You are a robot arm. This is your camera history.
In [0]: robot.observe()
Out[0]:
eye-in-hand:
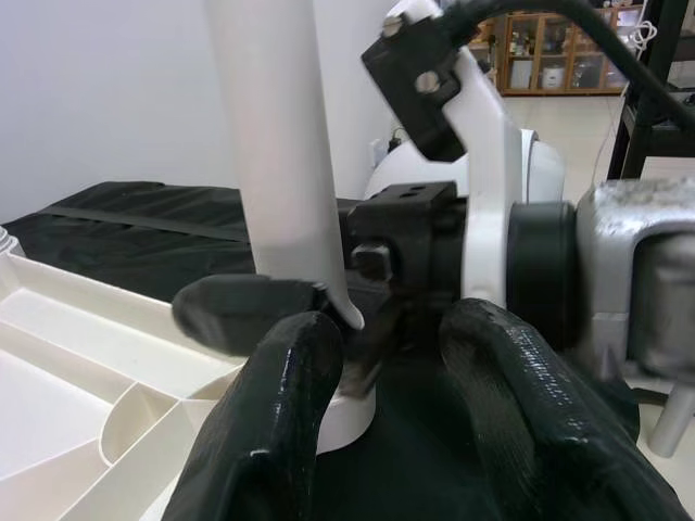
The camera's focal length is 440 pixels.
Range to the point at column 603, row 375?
11.6 cm
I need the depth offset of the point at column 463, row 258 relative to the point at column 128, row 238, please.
-33.4 cm
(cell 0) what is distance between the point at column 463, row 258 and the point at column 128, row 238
42.9 cm
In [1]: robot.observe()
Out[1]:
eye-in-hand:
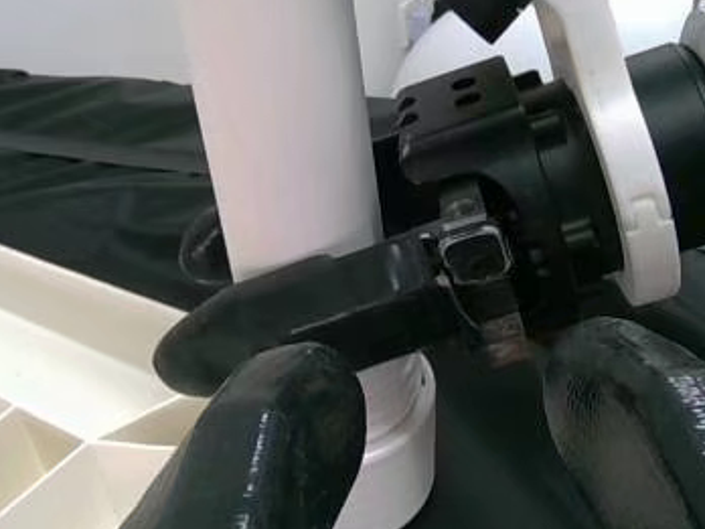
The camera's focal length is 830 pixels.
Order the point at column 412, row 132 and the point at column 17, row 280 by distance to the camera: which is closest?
the point at column 412, row 132
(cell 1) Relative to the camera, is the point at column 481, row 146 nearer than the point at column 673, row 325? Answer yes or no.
yes
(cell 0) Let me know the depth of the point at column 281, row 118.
14.1 cm
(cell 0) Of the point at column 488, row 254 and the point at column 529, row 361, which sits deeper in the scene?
the point at column 488, row 254
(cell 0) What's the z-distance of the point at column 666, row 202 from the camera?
10.7 cm
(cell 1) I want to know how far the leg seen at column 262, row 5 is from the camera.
16.5 cm
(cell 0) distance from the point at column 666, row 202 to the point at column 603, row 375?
4.7 cm
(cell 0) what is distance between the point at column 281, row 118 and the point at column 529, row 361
10.7 cm
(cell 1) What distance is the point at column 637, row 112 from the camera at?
15.7 cm
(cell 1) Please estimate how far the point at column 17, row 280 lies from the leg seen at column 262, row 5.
18.9 cm
